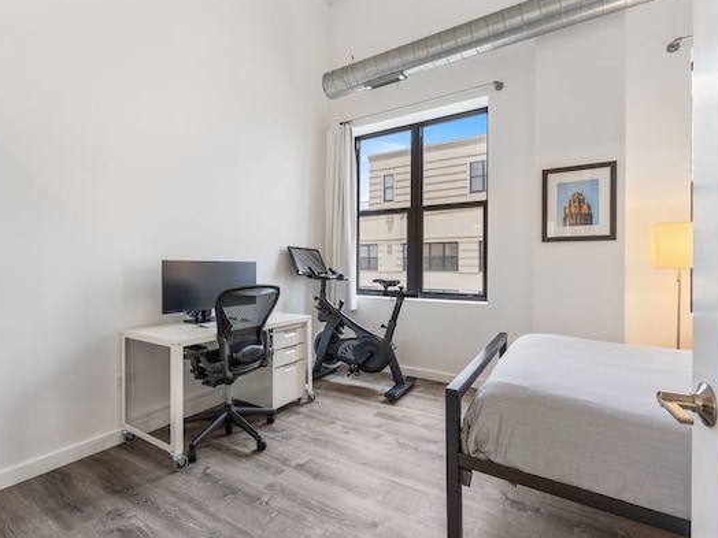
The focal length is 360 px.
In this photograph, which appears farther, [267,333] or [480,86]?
[480,86]

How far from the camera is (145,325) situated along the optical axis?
262cm

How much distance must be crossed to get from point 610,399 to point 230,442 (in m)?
2.22

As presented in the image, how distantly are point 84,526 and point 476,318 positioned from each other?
3.13m

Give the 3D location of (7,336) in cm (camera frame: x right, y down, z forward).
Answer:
(-193, 37, 197)

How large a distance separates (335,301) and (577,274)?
2.41 metres

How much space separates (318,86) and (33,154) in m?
2.97

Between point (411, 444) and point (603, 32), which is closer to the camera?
point (411, 444)

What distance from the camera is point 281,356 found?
291cm

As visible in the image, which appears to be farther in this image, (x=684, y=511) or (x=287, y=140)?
(x=287, y=140)

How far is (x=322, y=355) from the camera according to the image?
360cm

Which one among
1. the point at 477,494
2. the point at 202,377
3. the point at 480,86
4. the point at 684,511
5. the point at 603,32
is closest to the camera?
the point at 684,511

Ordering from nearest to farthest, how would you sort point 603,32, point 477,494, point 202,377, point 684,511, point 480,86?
point 684,511, point 477,494, point 202,377, point 603,32, point 480,86

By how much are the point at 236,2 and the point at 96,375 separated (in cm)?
324

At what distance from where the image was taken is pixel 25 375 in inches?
80.2

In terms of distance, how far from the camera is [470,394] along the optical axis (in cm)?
331

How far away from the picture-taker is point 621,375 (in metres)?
1.65

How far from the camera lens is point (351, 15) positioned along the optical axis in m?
4.24

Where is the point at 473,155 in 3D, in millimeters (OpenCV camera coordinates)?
(1201, -1198, 3861)

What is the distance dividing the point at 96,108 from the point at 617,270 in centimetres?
383

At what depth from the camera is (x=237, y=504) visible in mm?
1799

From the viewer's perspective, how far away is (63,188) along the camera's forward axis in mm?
2173

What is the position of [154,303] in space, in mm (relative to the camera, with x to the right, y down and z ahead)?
(-1509, 252, 2653)
